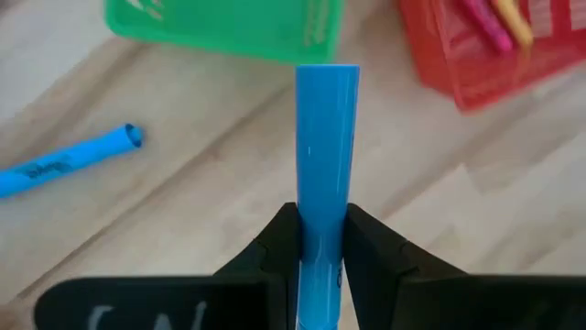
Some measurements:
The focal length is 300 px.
What depth would a depth sensor at the camera report for the blue marker seen at (326, 174)? (Unit: mm) Tell me briefly. 86mm or so.
Nearer to camera: point (76, 141), or point (569, 136)? Tell me briefly. Point (76, 141) is in front.
The blue marker seen at (326, 174) and point (313, 308): distance? (Unit: mm) Tell me briefly. My estimate is 49mm.
quick q: point (329, 15) farther from cam than point (313, 308)? Answer yes or no. Yes.
What's the depth to point (84, 306)? (Unit: mm) Tell me briefly. Depth: 36mm.
What's the as-the-crow-flies distance from point (84, 306) to point (329, 15)? (Unit: mm) Tell me briefly. It's about 163mm.
Range to point (25, 252)? (Unit: mm) Tell me briefly. Estimated at 217mm.
